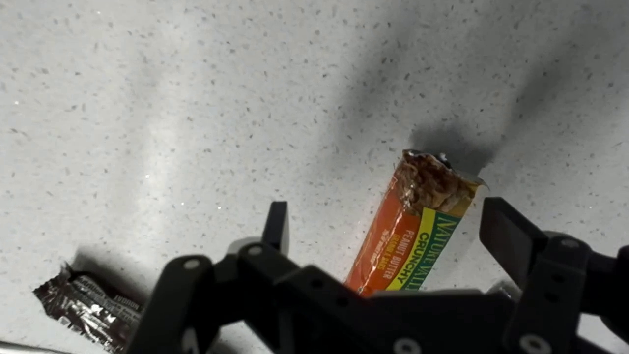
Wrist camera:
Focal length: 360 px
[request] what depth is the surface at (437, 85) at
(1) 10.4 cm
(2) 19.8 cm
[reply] 2
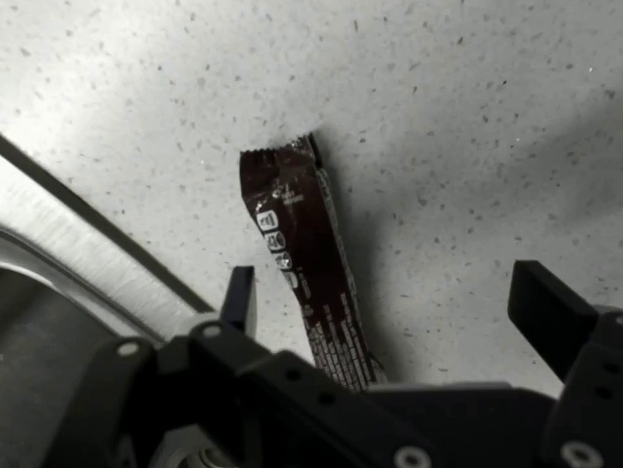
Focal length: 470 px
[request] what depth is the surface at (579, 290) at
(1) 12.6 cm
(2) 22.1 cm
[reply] 2
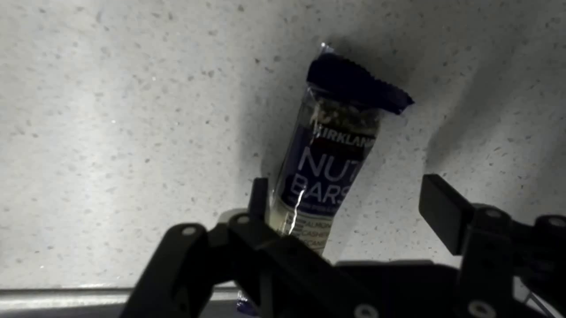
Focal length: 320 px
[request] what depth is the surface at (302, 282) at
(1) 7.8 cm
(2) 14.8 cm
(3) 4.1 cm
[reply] 1
